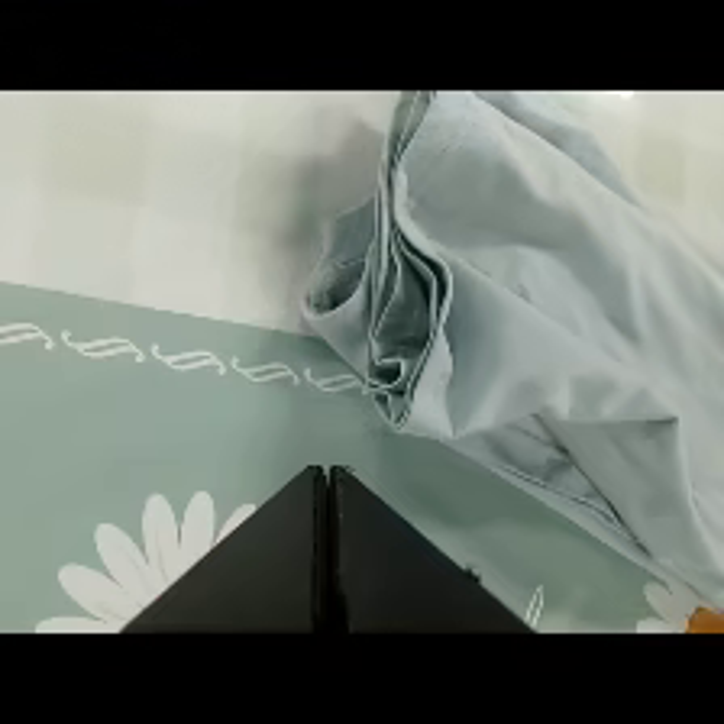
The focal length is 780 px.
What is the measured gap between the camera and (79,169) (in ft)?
0.982

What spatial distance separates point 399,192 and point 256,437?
120 mm

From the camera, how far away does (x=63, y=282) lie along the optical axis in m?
0.295

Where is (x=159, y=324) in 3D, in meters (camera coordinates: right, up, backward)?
(-0.071, 0.020, -0.311)

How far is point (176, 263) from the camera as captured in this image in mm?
315

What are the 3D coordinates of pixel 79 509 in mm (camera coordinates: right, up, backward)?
(-98, -51, -295)

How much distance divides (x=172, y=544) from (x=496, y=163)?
213 millimetres

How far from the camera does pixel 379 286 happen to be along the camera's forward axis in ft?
1.089

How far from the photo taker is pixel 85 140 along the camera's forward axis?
11.84 inches

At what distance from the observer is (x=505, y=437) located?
15.15 inches

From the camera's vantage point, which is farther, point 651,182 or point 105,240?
point 651,182

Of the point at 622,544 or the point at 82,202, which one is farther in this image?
the point at 622,544

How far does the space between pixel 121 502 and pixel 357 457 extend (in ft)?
0.346

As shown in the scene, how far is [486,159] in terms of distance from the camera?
34.0 cm

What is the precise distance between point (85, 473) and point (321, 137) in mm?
177

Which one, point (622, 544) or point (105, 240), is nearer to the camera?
point (105, 240)

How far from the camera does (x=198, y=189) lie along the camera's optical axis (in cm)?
32.1

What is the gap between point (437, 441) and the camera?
1.215ft

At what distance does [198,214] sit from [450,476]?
0.553 ft

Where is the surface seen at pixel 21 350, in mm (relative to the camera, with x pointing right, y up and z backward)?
(-117, 9, -288)

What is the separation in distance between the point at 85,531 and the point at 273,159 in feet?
0.565
